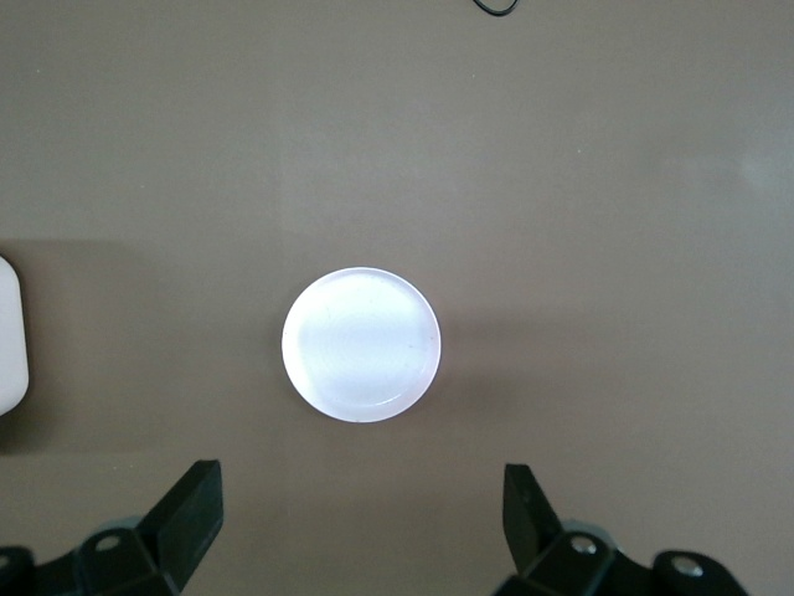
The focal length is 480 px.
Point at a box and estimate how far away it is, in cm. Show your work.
Position in the image: (10, 337)
Edges: (14, 270), (14, 407)
Size in the image = 407 - 270 = 137 px
Physical size ≈ 15.9 cm
Depth = focal length × physical size / size in the image = 480 × 15.9 / 137 = 55.7 cm
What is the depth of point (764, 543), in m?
0.62
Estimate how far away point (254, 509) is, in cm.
60.1
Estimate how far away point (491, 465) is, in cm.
60.1
